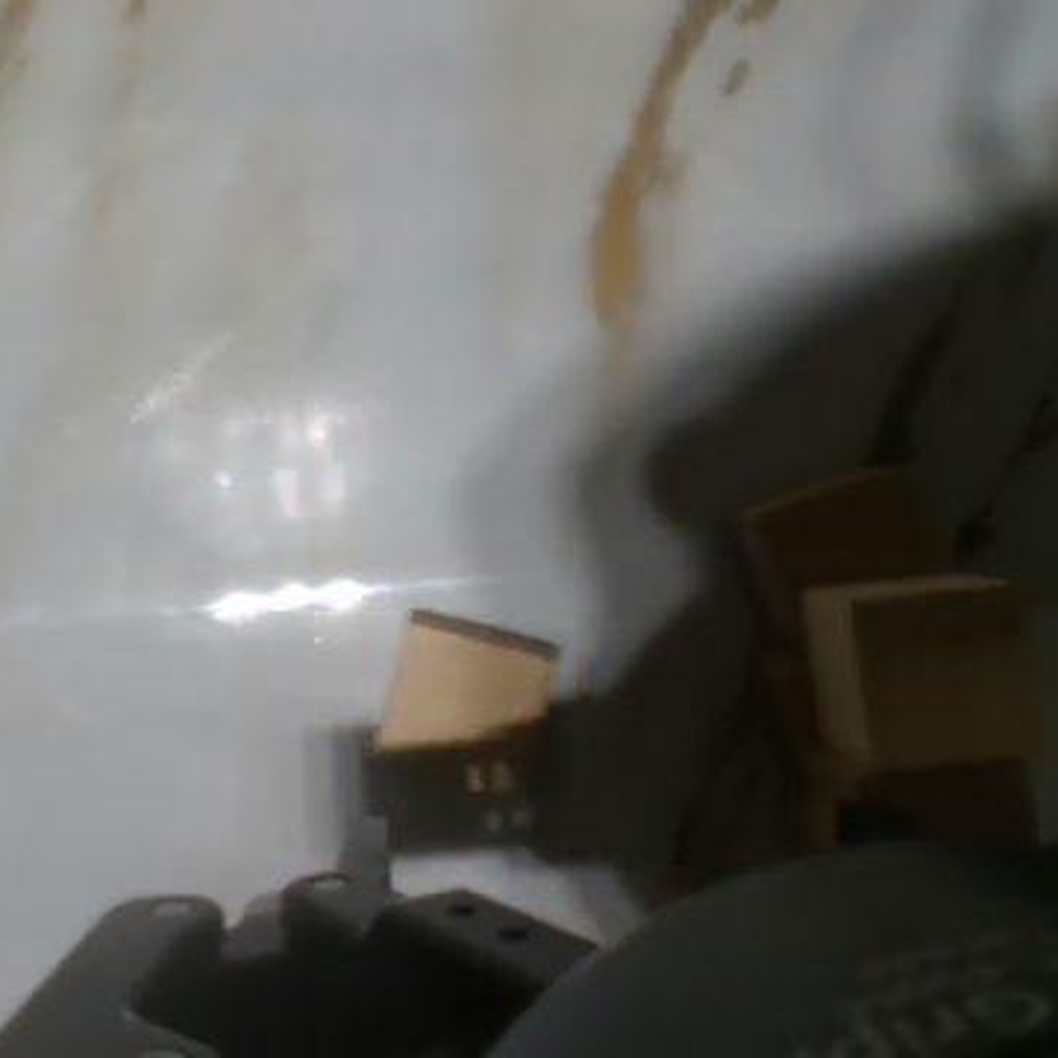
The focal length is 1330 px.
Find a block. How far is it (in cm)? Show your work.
Location: (927, 686)
Opposite edges: (914, 579), (933, 766)
Size in the image = √((933 − 914)² + (766 − 579)²) = 188 px
Physical size ≈ 3.2 cm
Depth = focal length × physical size / size in the image = 1330 × 3.2 / 188 = 22.6 cm
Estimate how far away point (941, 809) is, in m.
0.233
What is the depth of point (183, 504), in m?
0.292
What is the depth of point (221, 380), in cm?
29.1
